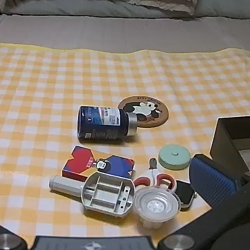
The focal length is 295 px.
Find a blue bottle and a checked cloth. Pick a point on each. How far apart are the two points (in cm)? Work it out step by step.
Blue bottle: at (105, 124), depth ~ 45.2 cm
Checked cloth: at (54, 84), depth ~ 62.9 cm
Offset across the image ~ 12.0 cm
Depth offset = 62.9 - 45.2 = 17.7 cm
Total distance = sqrt(offset across the image**2 + depth offset**2) = sqrt(12.0**2 + 17.7**2) = 21.4 cm
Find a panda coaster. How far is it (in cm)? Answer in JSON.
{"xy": [144, 112], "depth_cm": 54.7}
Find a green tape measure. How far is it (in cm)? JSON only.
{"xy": [174, 157], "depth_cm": 42.7}
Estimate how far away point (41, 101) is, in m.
0.563
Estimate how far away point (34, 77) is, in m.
0.643
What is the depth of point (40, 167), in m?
0.403
